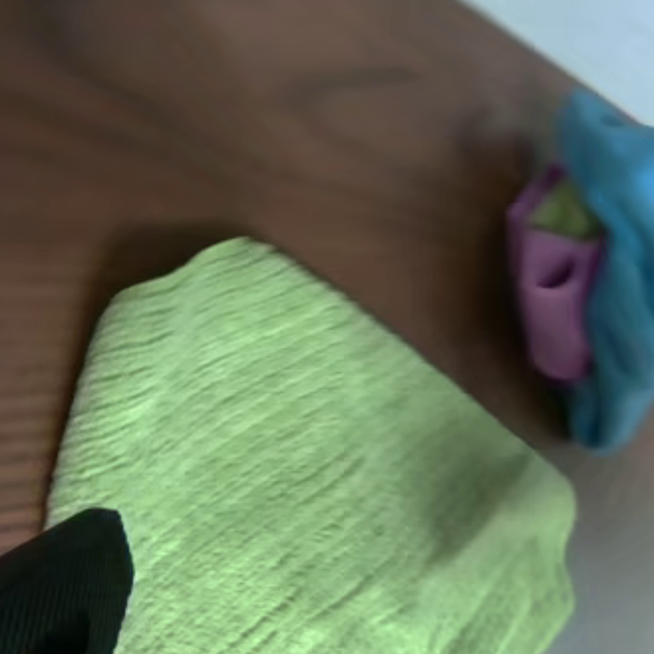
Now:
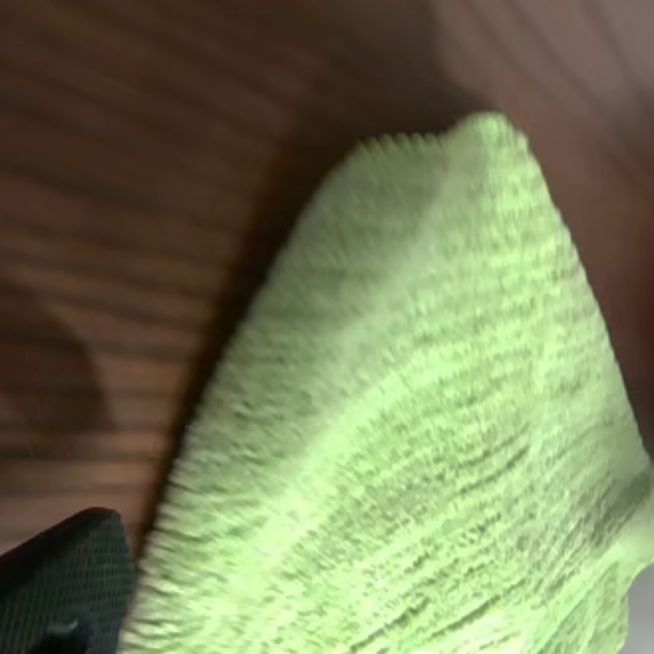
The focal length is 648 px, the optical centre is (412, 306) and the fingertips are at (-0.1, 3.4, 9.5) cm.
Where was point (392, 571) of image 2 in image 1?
[258, 571]
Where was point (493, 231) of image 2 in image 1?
[259, 313]
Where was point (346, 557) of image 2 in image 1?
[212, 566]
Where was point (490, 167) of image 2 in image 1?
[234, 275]
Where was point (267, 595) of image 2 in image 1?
[146, 601]
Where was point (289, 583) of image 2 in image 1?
[165, 591]
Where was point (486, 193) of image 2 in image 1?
[239, 292]
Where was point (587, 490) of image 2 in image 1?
[452, 479]
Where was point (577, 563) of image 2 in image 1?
[454, 539]
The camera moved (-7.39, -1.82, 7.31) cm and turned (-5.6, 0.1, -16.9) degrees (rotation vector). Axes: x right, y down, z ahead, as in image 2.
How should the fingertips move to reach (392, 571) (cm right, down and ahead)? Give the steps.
Match in image 1: (258, 571)
Lens distortion: small
Corrected for the turn = (258, 571) rotated by (5.6, -0.1, 16.9) degrees = (202, 447)
Disparity in x = 202 - 392 = -190 px
Pixels from centre = 202 - 412 = -210 px
Depth = (focal length · move right - pixels from centre · move ahead) / disparity = (648 · (-7.39) - (-210) · 7.31) / (-190) = (-4788.72 - (-1535.1)) / (-190) = -3253.62 / (-190) = 17.1 cm
Right of the camera = (x - centre x) · depth / focal length = (392 - 412) · 17.1 / 648 = -0.5 cm
Down from the camera = (y - centre y) · depth / focal length = (571 - 306) · 17.1 / 648 = 7.0 cm
Offset = (right, down, depth) - fingertips = (-0.5, 7.0, 17.1) - (-0.1, 3.4, 9.5) = (-0.4, 3.6, 7.6) cm
If I closed now, would that point be between the fingertips? no
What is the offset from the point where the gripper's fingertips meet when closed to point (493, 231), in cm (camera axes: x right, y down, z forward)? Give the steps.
Match in image 1: (259, 313)
Lens distortion: small
Corrected for the turn = (259, 313) rotated by (5.6, -0.1, 16.9) degrees = (271, 205)
Disparity in x = 271 - 493 = -222 px
Pixels from centre = 271 - 412 = -141 px
Depth = (focal length · move right - pixels from centre · move ahead) / disparity = (648 · (-7.39) - (-141) · 7.31) / (-222) = (-4788.72 - (-1030.71)) / (-222) = -3758.01 / (-222) = 16.9 cm
Right of the camera = (x - centre x) · depth / focal length = (493 - 412) · 16.9 / 648 = 2.1 cm
Down from the camera = (y - centre y) · depth / focal length = (231 - 306) · 16.9 / 648 = -2.0 cm
Offset = (right, down, depth) - fingertips = (2.1, -2.0, 16.9) - (-0.1, 3.4, 9.5) = (2.2, -5.4, 7.4) cm
If I closed now, would that point be between the fingertips? no
